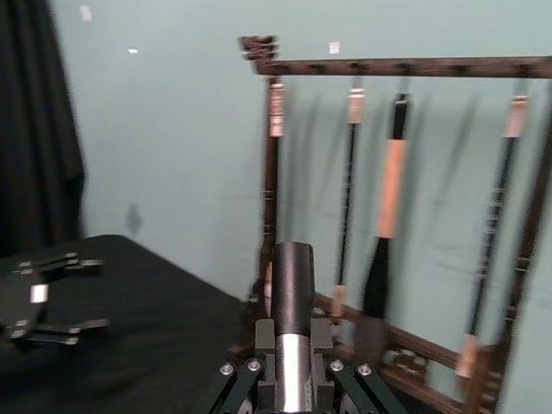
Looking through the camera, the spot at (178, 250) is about 27.9 in away.
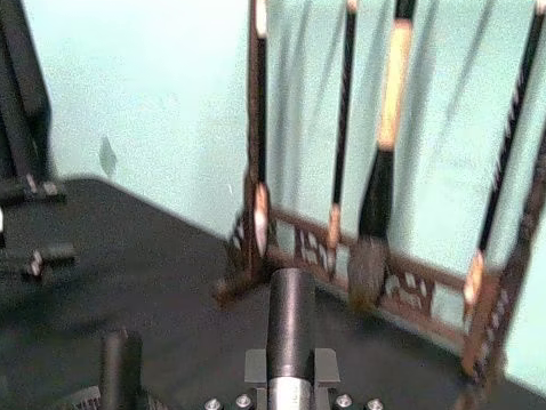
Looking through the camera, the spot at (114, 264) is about 21.3 in away.
